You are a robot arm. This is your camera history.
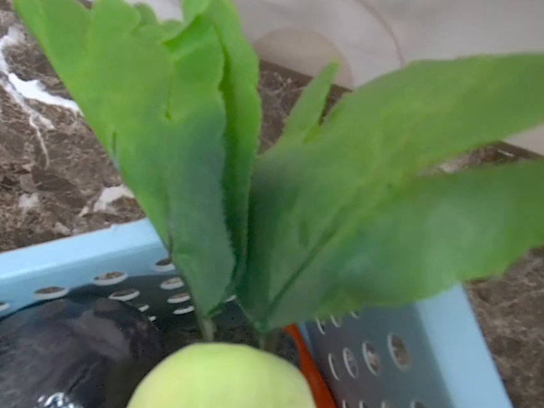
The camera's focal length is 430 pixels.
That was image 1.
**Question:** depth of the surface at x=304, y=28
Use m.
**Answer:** Maybe 0.214 meters.

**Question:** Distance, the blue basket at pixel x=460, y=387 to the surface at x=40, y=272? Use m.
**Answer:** About 0.090 meters, straight-line.

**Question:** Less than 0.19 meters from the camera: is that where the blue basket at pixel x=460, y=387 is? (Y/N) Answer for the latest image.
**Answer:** Y

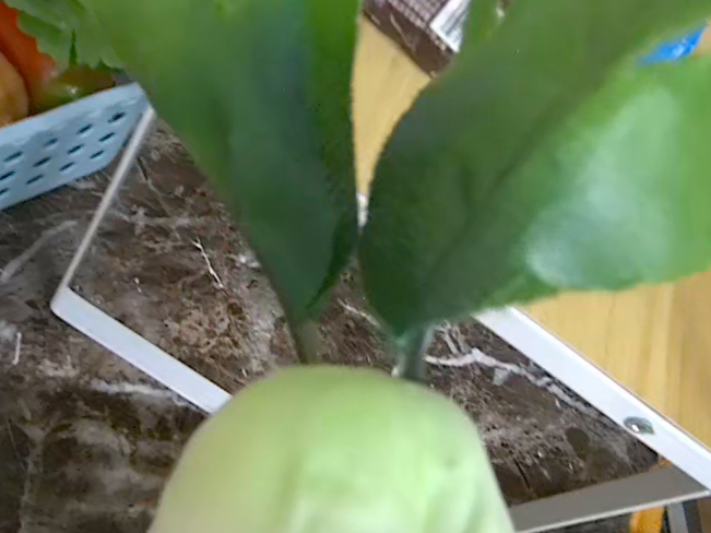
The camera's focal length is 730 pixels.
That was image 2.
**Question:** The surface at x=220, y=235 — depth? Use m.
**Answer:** 0.356 meters, roughly.

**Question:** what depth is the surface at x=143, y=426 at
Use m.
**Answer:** Around 0.306 meters.

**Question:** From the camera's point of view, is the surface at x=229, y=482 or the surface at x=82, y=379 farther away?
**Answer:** The more distant is the surface at x=82, y=379.

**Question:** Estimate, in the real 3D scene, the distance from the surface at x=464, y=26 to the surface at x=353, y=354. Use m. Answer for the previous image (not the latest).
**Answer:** approx 0.135 meters

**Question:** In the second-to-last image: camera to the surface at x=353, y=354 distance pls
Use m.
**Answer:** 0.126 meters.

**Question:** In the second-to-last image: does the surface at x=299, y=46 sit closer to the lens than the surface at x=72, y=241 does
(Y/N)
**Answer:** N

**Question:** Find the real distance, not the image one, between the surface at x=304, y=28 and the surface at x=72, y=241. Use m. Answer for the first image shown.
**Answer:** The distance is about 0.159 meters.

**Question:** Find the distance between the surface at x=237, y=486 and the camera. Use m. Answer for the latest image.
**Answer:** Around 0.076 meters.

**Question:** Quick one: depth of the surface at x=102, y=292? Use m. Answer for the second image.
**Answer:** 0.316 meters.

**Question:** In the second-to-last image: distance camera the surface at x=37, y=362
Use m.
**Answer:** 0.088 meters from the camera.

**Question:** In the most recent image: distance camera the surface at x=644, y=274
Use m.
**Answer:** It's about 0.077 meters away.

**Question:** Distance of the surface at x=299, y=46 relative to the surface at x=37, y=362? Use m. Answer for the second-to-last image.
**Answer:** I get 0.179 meters.

